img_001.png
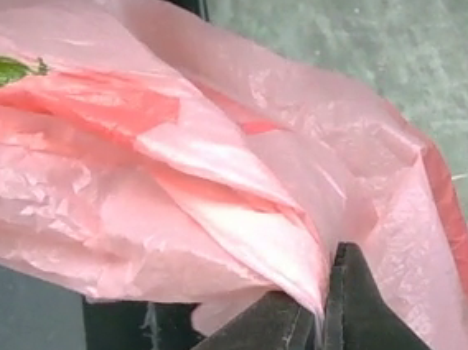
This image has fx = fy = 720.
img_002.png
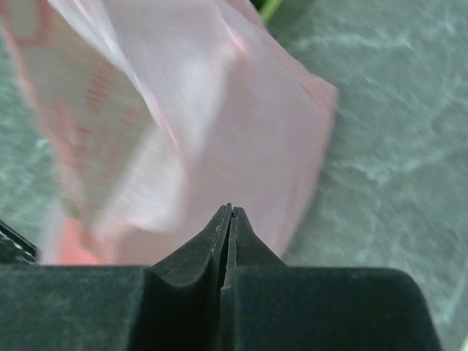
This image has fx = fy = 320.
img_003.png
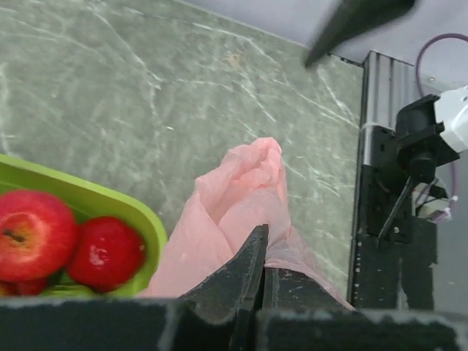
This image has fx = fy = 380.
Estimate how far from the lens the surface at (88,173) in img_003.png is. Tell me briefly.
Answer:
That's 49.1cm.
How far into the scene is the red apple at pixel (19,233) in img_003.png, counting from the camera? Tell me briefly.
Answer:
It's roughly 32.7cm from the lens.
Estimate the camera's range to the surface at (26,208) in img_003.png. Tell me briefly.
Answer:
Roughly 33.3cm.
